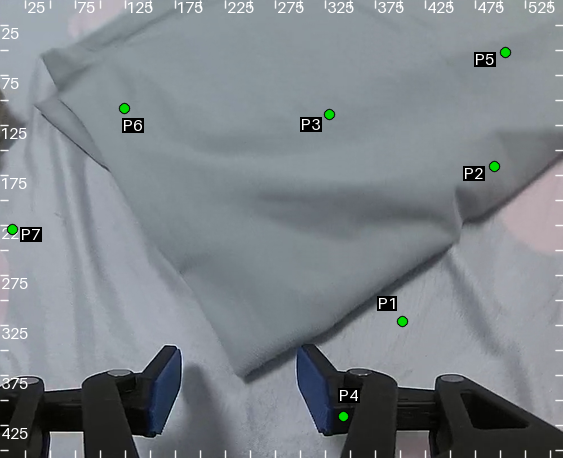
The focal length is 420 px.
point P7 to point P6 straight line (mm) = 105
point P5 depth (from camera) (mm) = 246
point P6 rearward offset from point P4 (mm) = 142
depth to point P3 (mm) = 219
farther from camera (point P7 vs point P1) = point P7
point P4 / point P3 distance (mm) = 165
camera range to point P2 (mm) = 199
